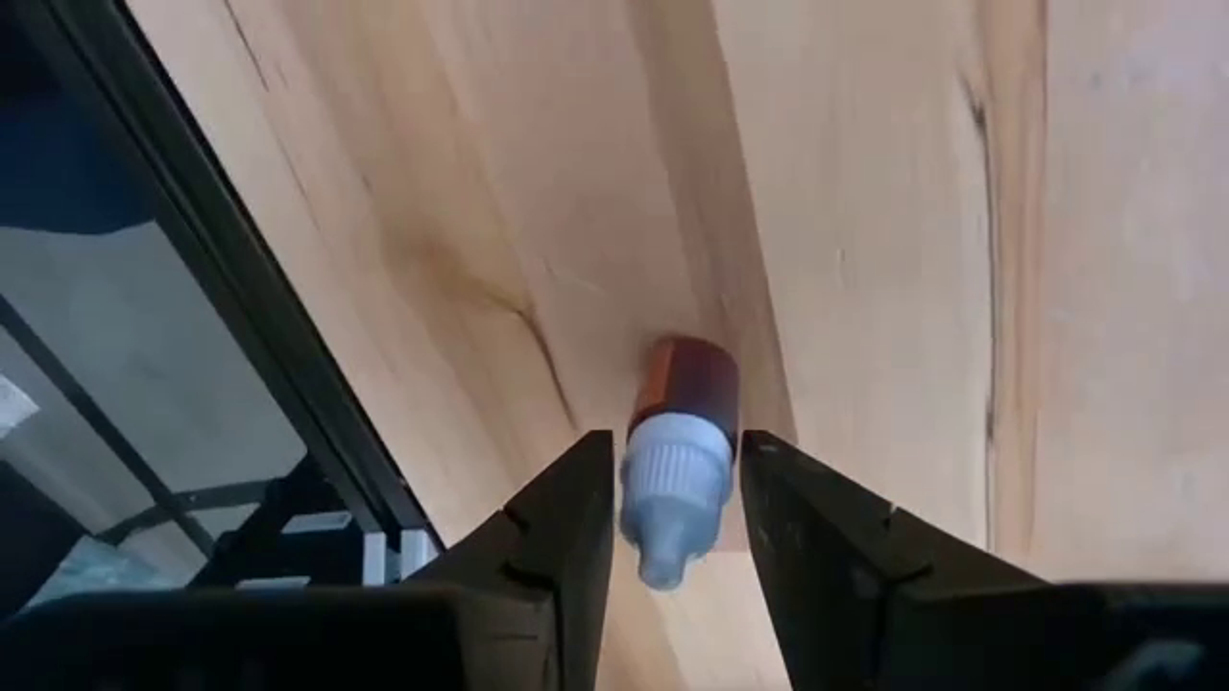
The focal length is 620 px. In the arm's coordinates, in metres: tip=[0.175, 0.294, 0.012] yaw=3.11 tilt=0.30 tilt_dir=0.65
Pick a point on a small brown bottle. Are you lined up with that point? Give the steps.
Small brown bottle: at (682, 432)
Going straight down, the gripper lands at: (681, 451)
Gap right in the picture ≈ 0.001 m
Gap up in the picture ≈ 0.010 m
Picture right, in the arm's axes = (cos(yaw), sin(yaw)) = (cos(3.11), sin(3.11)) = (-1.000, 0.032)
Picture up, in the arm's axes = (-sin(yaw), cos(yaw)) = (-0.032, -1.000)
Move = gap right * picture right + gap up * picture up = 0.001 * (-1.000, 0.032) + 0.010 * (-0.032, -1.000) = (-0.001, -0.010) m
Goal = tip + move = (0.175, 0.294) + (-0.001, -0.010) = (0.174, 0.284) m
Distance to move = sqrt((-0.001)^2 + (-0.010)^2) = 0.010 m
Lined up (within 0.02 m)? 0.010 < 0.02, so yes
